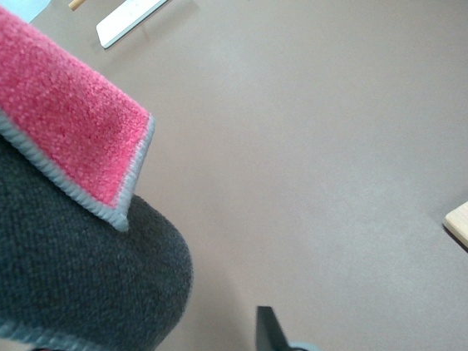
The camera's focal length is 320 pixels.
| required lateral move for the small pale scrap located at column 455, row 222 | Right |
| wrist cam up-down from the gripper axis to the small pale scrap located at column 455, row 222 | 0.024m up |
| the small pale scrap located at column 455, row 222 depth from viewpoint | 0.296m |
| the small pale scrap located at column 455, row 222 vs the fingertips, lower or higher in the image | Higher |
